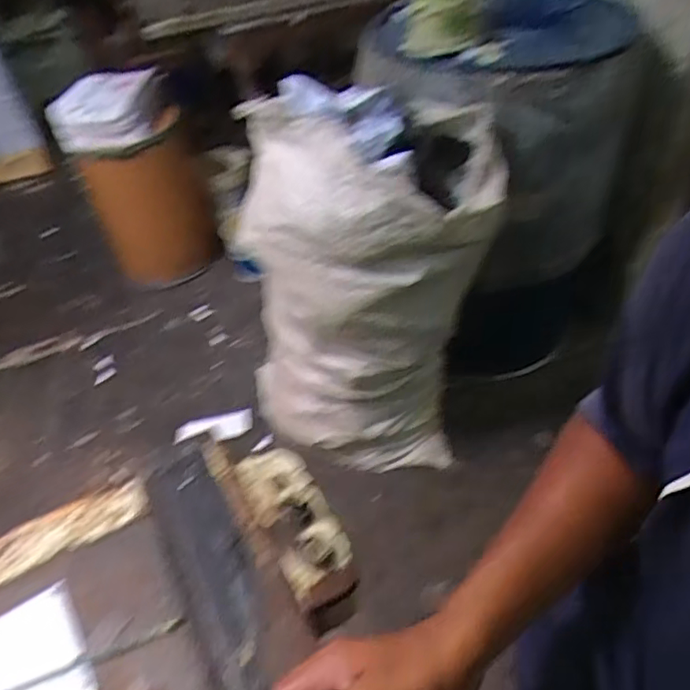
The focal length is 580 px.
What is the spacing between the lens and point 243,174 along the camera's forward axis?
83.51 inches

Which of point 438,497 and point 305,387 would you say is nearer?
point 305,387

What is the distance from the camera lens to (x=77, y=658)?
20.11 inches

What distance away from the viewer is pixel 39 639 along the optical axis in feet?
1.731

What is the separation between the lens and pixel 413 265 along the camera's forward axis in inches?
41.74

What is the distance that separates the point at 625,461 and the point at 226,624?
1.172ft

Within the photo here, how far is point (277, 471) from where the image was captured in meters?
0.629

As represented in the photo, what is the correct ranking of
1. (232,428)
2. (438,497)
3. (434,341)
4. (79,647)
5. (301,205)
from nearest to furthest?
(79,647)
(301,205)
(434,341)
(438,497)
(232,428)

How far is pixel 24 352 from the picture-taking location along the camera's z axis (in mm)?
1963

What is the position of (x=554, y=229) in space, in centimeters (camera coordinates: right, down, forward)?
(49.1, -27.1, 137.1)

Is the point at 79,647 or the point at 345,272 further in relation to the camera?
the point at 345,272

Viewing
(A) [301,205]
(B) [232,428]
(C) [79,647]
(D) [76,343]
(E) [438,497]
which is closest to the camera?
(C) [79,647]

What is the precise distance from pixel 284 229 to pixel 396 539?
853 millimetres

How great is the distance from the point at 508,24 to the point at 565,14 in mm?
124

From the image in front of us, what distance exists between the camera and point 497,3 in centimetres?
133.5

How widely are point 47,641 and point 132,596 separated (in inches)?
3.05

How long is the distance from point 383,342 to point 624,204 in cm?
73.2

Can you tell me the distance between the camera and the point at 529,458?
1.506m

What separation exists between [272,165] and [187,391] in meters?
0.850

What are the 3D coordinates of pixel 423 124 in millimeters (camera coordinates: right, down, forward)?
(158, -445, 1176)

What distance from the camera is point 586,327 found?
1.642 m

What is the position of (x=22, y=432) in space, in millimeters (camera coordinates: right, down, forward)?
(-1006, 274, 1820)

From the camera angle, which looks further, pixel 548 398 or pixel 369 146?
pixel 548 398
